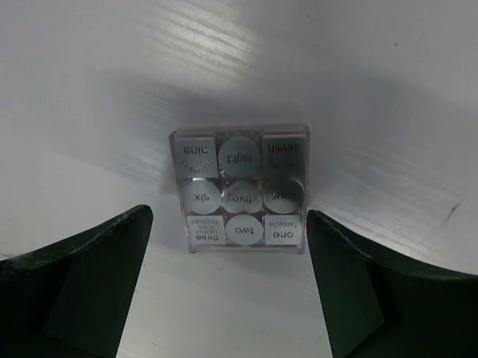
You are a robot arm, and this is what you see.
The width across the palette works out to 65 mm.
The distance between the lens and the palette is 144 mm.
